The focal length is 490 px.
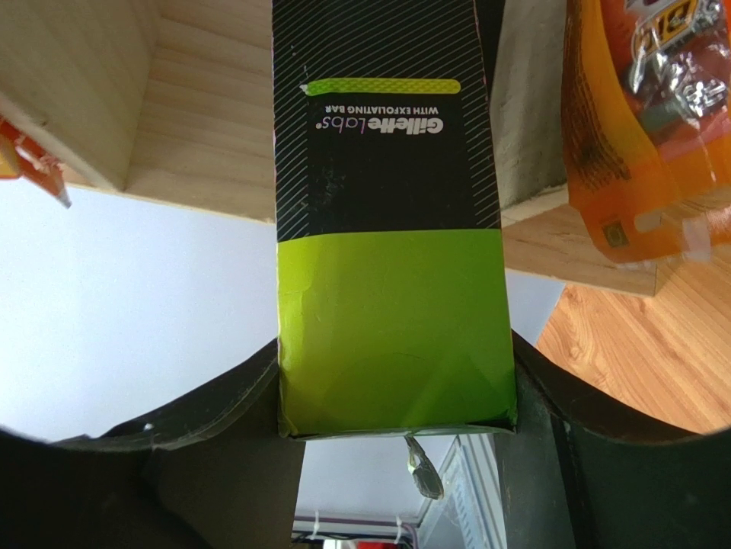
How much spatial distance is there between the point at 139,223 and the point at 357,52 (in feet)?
1.575

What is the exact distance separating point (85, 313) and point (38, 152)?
1.260ft

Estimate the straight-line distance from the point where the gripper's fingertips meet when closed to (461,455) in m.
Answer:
0.623

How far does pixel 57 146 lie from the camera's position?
0.239m

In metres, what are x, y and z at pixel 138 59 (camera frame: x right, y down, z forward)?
(-0.139, -0.133, 0.311)

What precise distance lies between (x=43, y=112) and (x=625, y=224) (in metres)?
0.228

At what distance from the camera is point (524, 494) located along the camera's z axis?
0.311 feet

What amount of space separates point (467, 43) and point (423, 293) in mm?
63

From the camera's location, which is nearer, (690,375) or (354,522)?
(690,375)

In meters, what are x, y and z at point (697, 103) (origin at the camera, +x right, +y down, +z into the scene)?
(0.073, -0.037, 0.101)

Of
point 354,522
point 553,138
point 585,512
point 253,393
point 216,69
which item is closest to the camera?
point 585,512

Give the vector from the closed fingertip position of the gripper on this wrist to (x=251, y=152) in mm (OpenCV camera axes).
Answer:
(-87, -100, 194)

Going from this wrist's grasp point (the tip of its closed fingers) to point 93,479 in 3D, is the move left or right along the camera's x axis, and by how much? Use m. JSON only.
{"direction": "left", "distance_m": 0.037}

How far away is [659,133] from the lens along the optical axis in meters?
0.113

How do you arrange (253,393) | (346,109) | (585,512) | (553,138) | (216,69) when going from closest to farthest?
(585,512) → (253,393) → (346,109) → (553,138) → (216,69)

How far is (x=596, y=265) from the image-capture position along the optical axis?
38.9cm

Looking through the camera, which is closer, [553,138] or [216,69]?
[553,138]

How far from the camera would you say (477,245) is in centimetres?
10.6

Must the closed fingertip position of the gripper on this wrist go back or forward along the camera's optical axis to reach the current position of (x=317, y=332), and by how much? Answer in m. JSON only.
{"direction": "back", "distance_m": 0.046}

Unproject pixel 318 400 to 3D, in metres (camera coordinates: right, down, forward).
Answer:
(-0.009, 0.026, 0.101)

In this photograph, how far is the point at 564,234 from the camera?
15.17 inches

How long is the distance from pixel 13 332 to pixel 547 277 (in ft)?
1.977

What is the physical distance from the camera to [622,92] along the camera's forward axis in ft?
0.394

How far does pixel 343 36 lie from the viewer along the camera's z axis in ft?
0.388

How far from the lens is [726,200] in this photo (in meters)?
0.103

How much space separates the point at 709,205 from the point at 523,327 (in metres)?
0.513
